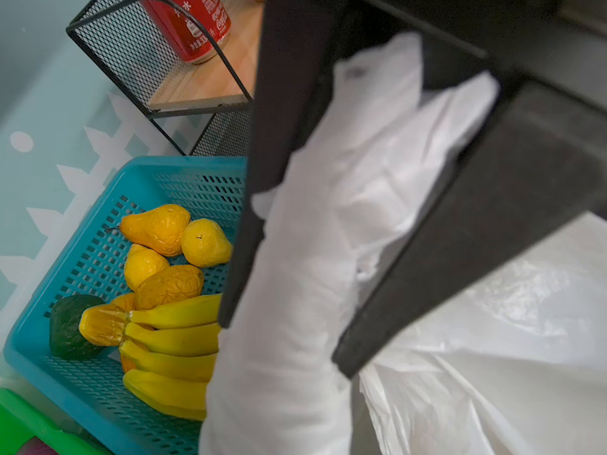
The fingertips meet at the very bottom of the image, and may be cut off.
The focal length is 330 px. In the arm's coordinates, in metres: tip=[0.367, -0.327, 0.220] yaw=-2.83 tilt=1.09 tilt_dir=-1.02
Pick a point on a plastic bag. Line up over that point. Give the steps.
Plastic bag: pixel (348, 199)
Spot straight below the gripper: (310, 454)
Offset right in the image ≈ 0.033 m
Offset up in the image ≈ 0.029 m
Image right, in the arm's axes = (cos(yaw), sin(yaw)) = (cos(-2.83), sin(-2.83)) = (-0.952, -0.307)
Image up, in the arm's axes = (-sin(yaw), cos(yaw)) = (0.307, -0.952)
Move = offset right × image right + offset up × image up = 0.033 × (-0.952, -0.307) + 0.029 × (0.307, -0.952) = (-0.023, -0.038) m
New position = tip + move = (0.367, -0.327) + (-0.023, -0.038) = (0.344, -0.365) m
Distance to move = √((-0.023)² + (-0.038)²) = 0.044 m
Lined up before moving (within 0.02 m)? 0.044 ≥ 0.02, so no
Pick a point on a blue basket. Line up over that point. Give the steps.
Blue basket: pixel (152, 439)
Spot straight below the gripper: (310, 454)
Offset right in the image ≈ -0.181 m
Offset up in the image ≈ 0.024 m
Image right, in the arm's axes = (cos(yaw), sin(yaw)) = (cos(-2.83), sin(-2.83)) = (-0.952, -0.307)
Image up, in the arm's axes = (-sin(yaw), cos(yaw)) = (0.307, -0.952)
Move = offset right × image right + offset up × image up = -0.181 × (-0.952, -0.307) + 0.024 × (0.307, -0.952) = (0.180, 0.033) m
New position = tip + move = (0.367, -0.327) + (0.180, 0.033) = (0.547, -0.294) m
Distance to move = √(0.180² + 0.033²) = 0.183 m
Lined up before moving (within 0.02 m)? 0.183 ≥ 0.02, so no
